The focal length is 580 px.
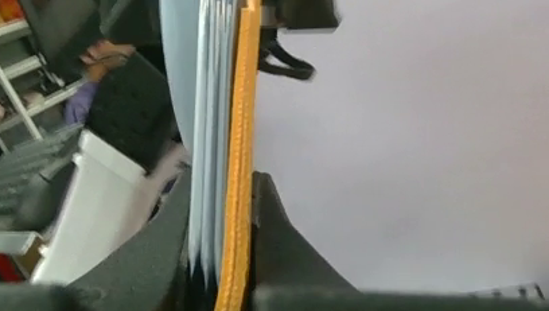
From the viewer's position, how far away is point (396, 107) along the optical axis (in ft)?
2.17

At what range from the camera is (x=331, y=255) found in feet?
2.59

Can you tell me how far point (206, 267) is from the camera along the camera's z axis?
9.0 centimetres

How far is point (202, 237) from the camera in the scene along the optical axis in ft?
0.30

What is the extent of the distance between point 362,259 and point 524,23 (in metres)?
0.36

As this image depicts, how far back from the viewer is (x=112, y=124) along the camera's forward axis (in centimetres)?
36.4

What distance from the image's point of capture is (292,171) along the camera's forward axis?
0.75 metres

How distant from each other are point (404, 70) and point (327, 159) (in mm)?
152

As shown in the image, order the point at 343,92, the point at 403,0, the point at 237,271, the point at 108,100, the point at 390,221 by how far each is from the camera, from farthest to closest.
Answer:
the point at 390,221
the point at 343,92
the point at 403,0
the point at 108,100
the point at 237,271

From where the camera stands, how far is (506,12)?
57.2cm

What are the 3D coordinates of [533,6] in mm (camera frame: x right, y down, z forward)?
(252, -146, 559)

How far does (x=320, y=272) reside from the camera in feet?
0.28

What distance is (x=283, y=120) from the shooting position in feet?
2.39

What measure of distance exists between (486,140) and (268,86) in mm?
259

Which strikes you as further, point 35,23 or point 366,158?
point 35,23

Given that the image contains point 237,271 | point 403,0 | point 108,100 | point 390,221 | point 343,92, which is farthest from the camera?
point 390,221

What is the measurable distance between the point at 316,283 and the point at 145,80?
27.5cm

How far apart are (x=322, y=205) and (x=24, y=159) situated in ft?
1.29

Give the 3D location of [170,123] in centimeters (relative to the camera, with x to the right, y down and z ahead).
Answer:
(-6.3, -2.0, 34.8)

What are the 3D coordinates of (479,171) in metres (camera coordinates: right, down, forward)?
(0.229, 0.017, 0.657)

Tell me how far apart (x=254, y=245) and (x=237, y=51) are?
3.2 centimetres

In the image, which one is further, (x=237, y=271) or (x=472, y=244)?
(x=472, y=244)

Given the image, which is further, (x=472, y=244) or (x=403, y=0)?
(x=472, y=244)
